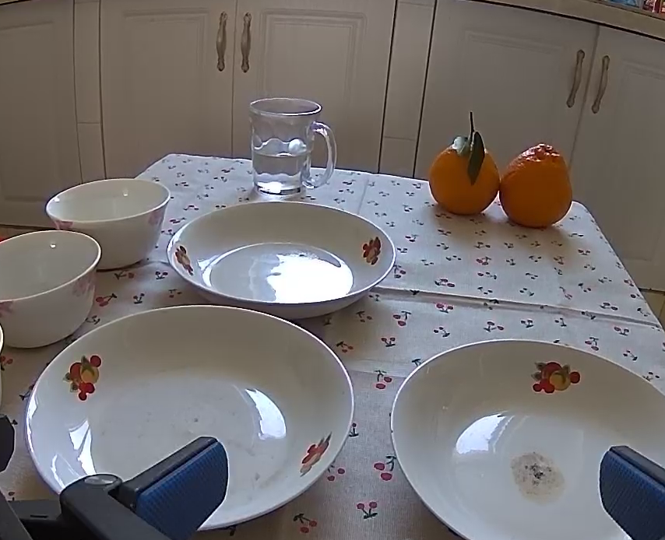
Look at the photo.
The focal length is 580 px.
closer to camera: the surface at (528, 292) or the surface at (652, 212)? the surface at (528, 292)
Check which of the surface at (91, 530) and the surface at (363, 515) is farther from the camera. the surface at (363, 515)
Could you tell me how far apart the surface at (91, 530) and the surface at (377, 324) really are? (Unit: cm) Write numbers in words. thirty-six centimetres
